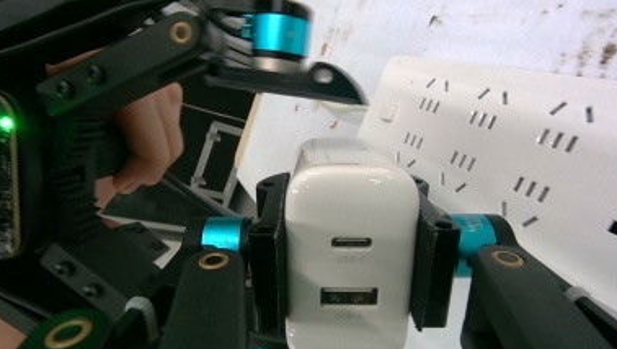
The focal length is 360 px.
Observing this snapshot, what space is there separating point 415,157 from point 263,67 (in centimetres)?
15.3

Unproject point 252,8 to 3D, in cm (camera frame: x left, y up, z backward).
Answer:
(1.7, 5.1, -10.9)

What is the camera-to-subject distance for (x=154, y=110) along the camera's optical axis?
150mm

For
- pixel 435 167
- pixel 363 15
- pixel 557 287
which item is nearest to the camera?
pixel 557 287

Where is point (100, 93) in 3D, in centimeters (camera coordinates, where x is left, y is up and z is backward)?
(6.2, 2.4, -10.4)

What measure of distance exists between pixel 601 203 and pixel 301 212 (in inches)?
5.49

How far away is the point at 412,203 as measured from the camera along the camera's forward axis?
0.081 meters

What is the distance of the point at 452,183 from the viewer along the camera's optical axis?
0.683ft

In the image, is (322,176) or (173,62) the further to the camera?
(173,62)

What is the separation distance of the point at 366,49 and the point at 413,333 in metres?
0.262

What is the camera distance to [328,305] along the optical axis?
0.280 feet

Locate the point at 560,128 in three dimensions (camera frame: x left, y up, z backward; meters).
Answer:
(-0.118, 0.022, -0.167)

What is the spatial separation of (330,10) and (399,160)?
27.3 cm

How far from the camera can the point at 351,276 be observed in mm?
84

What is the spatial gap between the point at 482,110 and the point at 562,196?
65mm

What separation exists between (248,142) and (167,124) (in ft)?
1.342

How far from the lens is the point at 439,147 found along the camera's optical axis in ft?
0.725

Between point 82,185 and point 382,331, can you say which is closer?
point 382,331

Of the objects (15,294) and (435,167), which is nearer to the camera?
(15,294)

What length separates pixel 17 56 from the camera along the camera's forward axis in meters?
0.106

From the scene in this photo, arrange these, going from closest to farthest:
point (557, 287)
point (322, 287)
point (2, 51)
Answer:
point (557, 287) < point (322, 287) < point (2, 51)

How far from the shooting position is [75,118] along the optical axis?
0.112 metres

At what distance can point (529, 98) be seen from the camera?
0.182 meters
